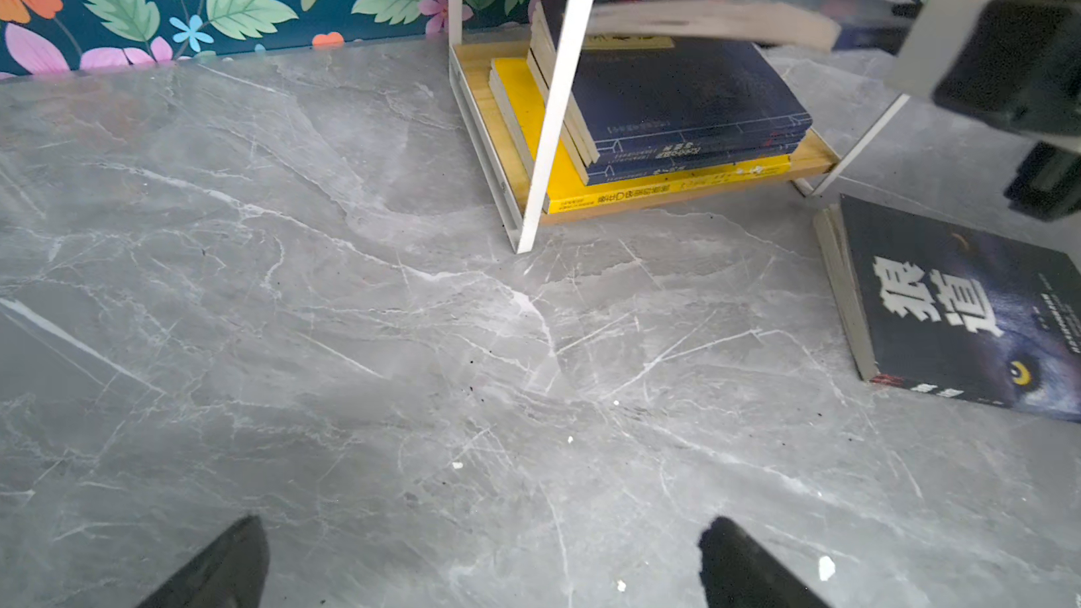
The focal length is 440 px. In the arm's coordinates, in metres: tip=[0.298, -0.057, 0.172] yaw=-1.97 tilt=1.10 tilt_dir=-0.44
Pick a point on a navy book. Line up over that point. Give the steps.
Navy book: at (664, 93)
Where the gripper would land: (464, 594)
Gap right in the picture ≈ 0.130 m
Gap up in the picture ≈ 0.276 m
Picture right, in the arm's axes = (cos(yaw), sin(yaw)) = (cos(-1.97), sin(-1.97)) = (-0.389, -0.921)
Picture up, in the arm's axes = (-sin(yaw), cos(yaw)) = (0.921, -0.389)
Move = gap right × picture right + gap up × picture up = 0.130 × (-0.389, -0.921) + 0.276 × (0.921, -0.389) = (0.204, -0.227) m
New position = tip + move = (0.298, -0.057) + (0.204, -0.227) = (0.502, -0.284) m
Length of the move = √(0.204² + (-0.227)²) = 0.305 m
Lined up before moving (within 0.02 m)? 0.305 ≥ 0.02, so no
